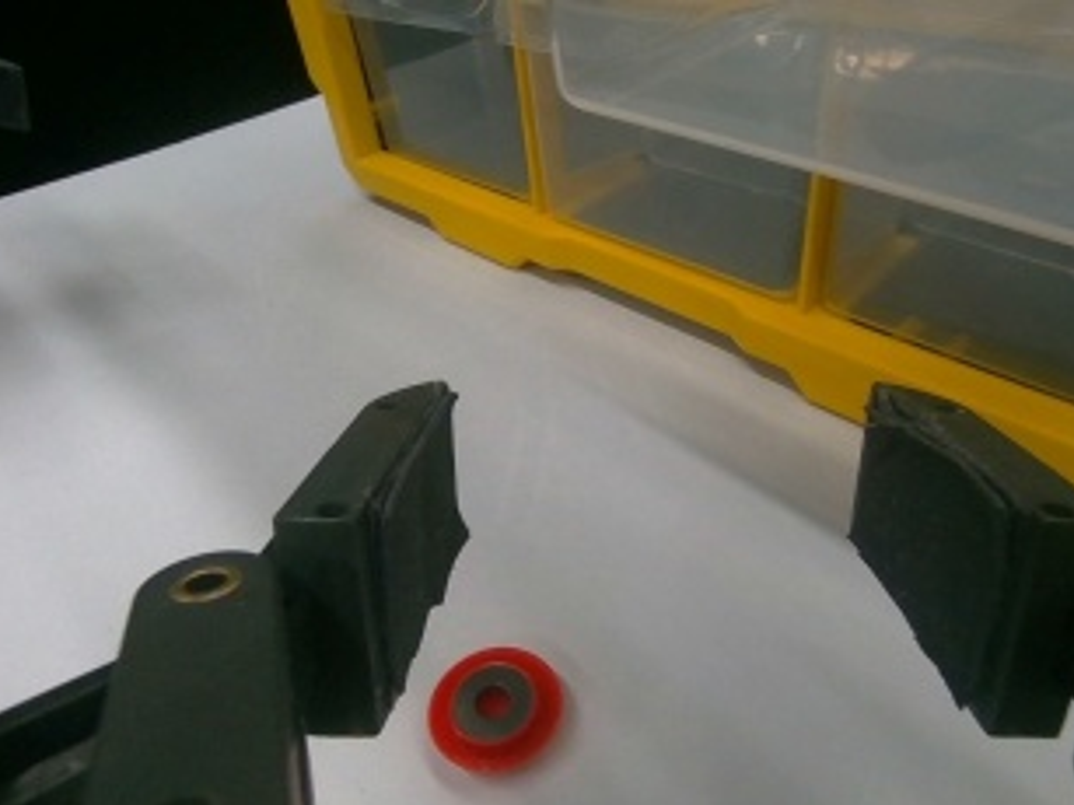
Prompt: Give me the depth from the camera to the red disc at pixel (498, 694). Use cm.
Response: Around 16.7 cm

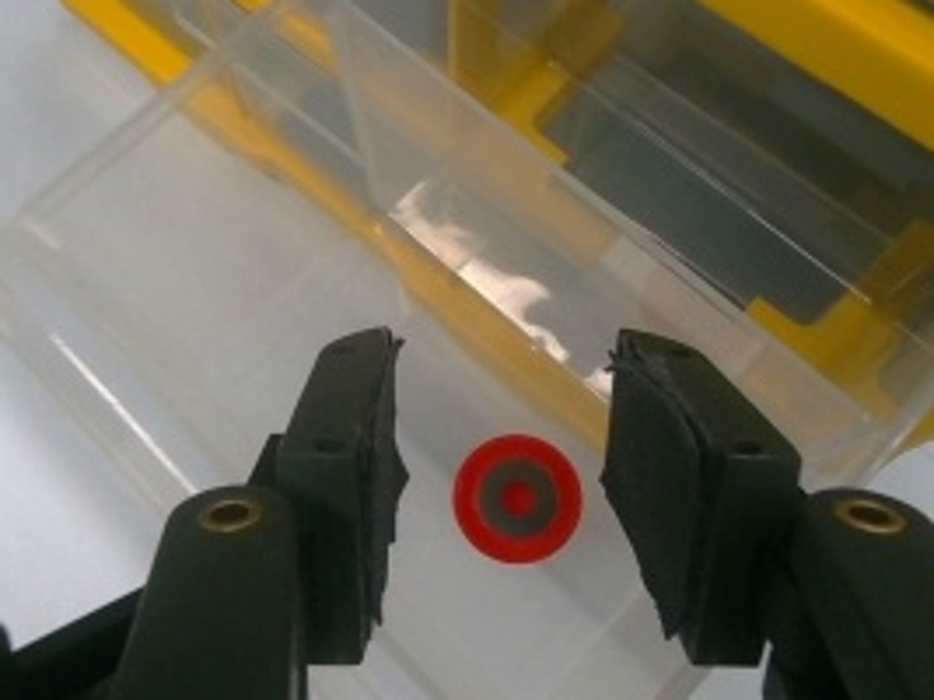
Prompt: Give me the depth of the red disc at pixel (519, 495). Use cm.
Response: Around 17.4 cm

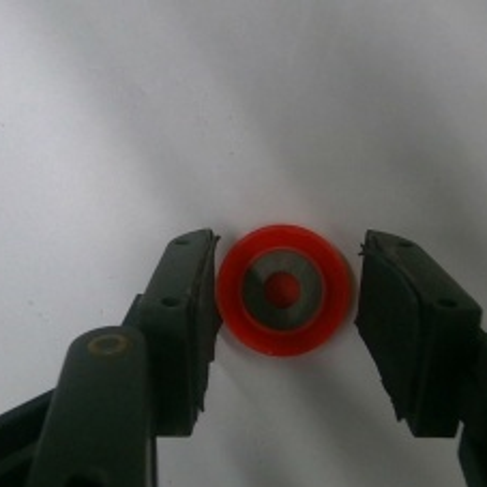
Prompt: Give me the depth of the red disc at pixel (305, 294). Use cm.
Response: Around 10.3 cm

